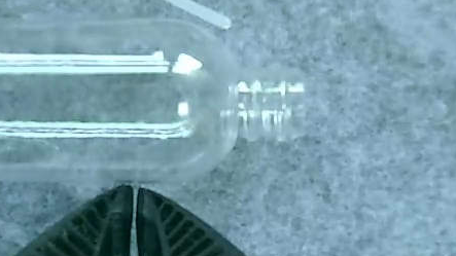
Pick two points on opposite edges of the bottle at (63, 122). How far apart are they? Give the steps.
Actual size ≈ 4.8 cm
Opposite edges: (63, 179), (64, 22)
Apparent size = √((64 − 63)² + (179 − 22)²) = 157 px
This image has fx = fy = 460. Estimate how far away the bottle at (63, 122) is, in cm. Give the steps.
Depth = focal length × actual size ÷ apparent size = 460 × 4.8 ÷ 157 = 14.1 cm
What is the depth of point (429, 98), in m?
0.135
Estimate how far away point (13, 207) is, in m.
0.135
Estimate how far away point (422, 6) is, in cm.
13.9
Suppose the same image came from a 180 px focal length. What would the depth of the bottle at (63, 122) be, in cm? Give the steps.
Depth = focal length × actual size ÷ apparent size = 180 × 4.8 ÷ 157 = 5.5 cm
